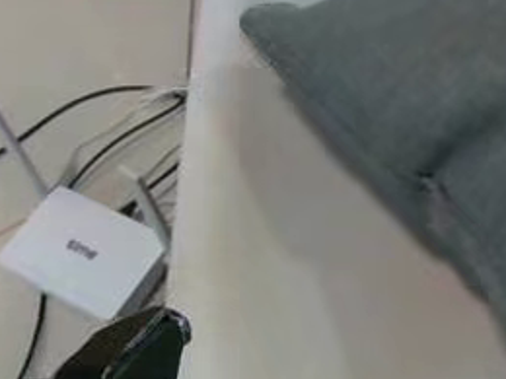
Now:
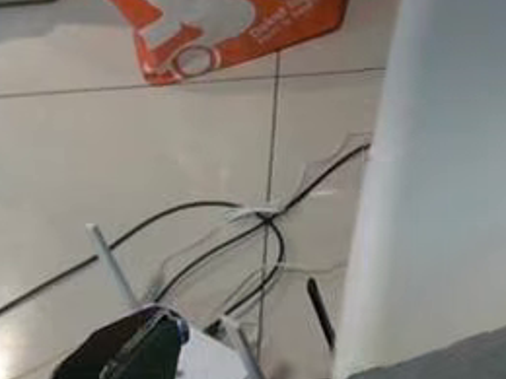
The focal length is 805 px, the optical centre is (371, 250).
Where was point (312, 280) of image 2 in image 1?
hidden
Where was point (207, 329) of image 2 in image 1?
[121, 209]
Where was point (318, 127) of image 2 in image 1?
hidden
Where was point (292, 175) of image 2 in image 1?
hidden
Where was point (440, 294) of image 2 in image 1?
[302, 2]
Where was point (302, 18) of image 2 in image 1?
out of view
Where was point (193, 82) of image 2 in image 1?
out of view
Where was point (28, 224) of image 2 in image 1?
out of view
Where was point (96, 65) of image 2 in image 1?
out of view
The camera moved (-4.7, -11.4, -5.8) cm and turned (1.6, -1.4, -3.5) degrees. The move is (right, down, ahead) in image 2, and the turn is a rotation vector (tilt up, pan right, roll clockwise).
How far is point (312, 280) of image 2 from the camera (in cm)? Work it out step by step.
Match in image 1: hidden, so can't triangulate
Estimated depth ≈ 88.6 cm
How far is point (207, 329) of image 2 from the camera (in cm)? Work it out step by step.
Match in image 1: (121, 209)
Lens distortion: small
Corrected for the turn = (121, 209) rotated by (-1.6, 1.4, 3.5) degrees = (145, 217)
Shift in y = 217 - 329 = -112 px
Pixels from centre = 217 - 250 = -33 px
Depth = (focal length × move down - pixels from centre × move ahead) / shift = (805 × (-11.4) - (-33) × (-5.8)) / (-112) = (-9177 - 191.4) / (-112) = -9368.4 / (-112) = 83.6 cm
